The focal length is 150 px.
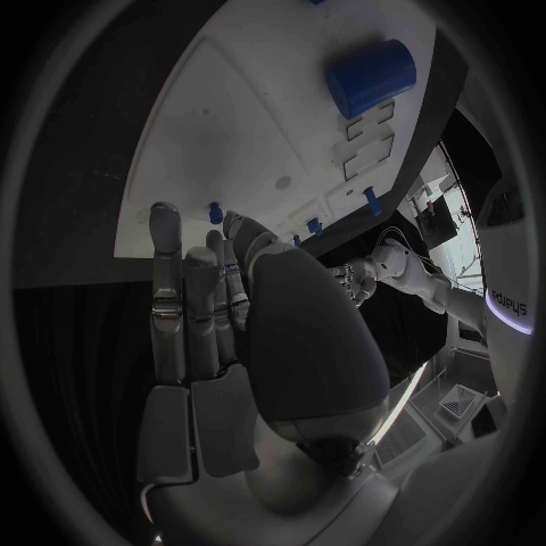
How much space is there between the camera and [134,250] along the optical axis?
15.0 centimetres

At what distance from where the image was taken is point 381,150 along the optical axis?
125 millimetres

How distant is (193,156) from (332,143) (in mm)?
128

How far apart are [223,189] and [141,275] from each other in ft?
0.734

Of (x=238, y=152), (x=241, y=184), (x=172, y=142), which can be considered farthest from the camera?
(x=241, y=184)

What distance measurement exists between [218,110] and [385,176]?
294 mm

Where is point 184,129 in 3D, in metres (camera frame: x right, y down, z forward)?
(-0.047, -0.064, 0.064)

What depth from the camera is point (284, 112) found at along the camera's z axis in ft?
0.287

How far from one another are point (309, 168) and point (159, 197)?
149 mm

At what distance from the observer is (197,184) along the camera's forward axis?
105mm

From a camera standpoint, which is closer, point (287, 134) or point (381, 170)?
point (287, 134)

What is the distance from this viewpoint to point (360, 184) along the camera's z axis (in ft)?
0.697

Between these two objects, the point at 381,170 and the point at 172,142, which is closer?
the point at 172,142

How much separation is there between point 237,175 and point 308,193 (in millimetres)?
118

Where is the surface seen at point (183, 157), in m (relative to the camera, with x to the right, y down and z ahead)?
(-0.054, -0.059, 0.079)

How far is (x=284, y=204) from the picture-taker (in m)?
0.201

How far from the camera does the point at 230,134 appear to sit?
0.265 feet

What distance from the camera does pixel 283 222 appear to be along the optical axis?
9.91 inches

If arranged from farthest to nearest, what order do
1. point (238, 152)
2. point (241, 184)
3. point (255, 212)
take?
1. point (255, 212)
2. point (241, 184)
3. point (238, 152)

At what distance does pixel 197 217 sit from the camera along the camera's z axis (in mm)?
138

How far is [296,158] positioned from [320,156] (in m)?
0.040

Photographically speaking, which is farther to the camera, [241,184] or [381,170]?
[381,170]

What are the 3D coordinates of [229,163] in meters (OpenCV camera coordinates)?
(-0.030, -0.065, 0.101)
